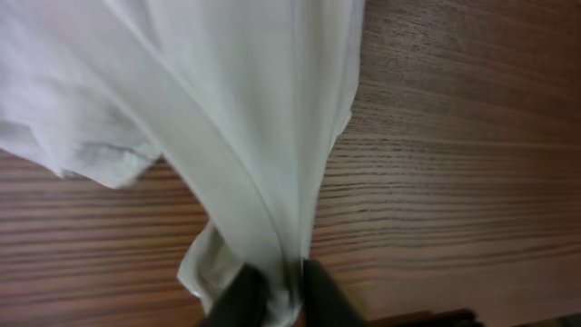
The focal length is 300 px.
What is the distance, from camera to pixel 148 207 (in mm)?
172

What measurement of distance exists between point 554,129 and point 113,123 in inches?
11.93

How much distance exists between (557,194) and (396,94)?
0.22 meters

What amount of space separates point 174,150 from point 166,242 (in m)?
0.07

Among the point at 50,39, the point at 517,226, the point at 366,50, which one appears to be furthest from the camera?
the point at 517,226

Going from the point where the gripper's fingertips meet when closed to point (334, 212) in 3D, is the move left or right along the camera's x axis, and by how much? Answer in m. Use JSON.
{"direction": "right", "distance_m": 0.034}

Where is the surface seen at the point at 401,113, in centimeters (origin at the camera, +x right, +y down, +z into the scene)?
(7.1, -3.1, 18.4)

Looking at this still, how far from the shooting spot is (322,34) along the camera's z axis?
14.5cm

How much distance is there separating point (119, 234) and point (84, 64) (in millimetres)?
101

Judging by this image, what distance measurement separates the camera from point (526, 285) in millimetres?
354

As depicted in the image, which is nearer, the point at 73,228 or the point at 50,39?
the point at 50,39

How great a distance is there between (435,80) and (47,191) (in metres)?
0.23

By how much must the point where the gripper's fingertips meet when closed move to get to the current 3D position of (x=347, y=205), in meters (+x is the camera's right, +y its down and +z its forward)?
(0.043, -0.004, 0.117)

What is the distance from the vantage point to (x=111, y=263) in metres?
0.19

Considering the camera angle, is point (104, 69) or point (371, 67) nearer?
point (104, 69)

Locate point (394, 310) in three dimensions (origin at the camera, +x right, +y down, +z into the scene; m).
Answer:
(0.111, 0.154, 0.305)

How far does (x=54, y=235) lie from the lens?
16.6 centimetres

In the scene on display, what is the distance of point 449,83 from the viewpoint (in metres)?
0.18

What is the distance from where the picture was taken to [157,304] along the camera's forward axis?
0.21 metres

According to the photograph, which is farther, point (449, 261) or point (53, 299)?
point (449, 261)

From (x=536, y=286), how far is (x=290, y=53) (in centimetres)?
42.8

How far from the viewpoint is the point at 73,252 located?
17.5 cm

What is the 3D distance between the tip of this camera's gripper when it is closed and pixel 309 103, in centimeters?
9.4

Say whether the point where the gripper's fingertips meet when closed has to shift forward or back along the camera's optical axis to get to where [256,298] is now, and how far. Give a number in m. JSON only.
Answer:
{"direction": "back", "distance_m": 0.030}

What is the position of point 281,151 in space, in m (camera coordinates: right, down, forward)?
(-0.003, -0.006, 0.164)

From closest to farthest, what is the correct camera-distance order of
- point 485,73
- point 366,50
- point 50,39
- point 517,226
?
point 50,39, point 366,50, point 485,73, point 517,226

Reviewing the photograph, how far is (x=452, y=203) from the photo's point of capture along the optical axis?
0.24m
